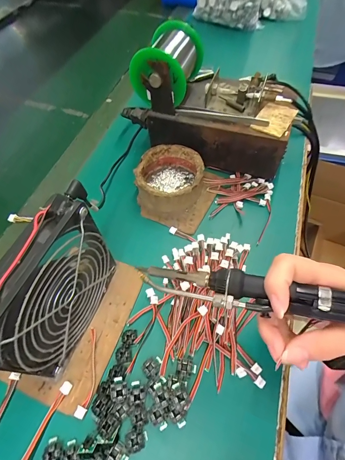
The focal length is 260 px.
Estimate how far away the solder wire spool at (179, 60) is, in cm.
32.8
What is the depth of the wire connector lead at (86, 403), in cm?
24.2
